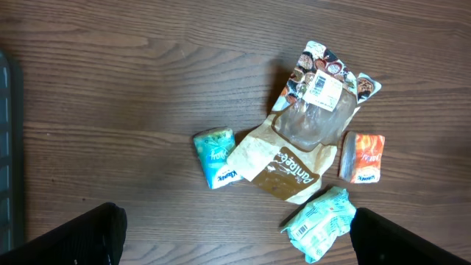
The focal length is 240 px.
Question: closer one? the packet at (321, 223) / the white barcode label at (321, 96)
Answer: white barcode label

Question: From this vantage point, how far off is the orange snack bag in millimetres? Digits only.
Answer: 351

Question: The packet at (321, 223) — real length in millimetres? Digits only.
Answer: 109

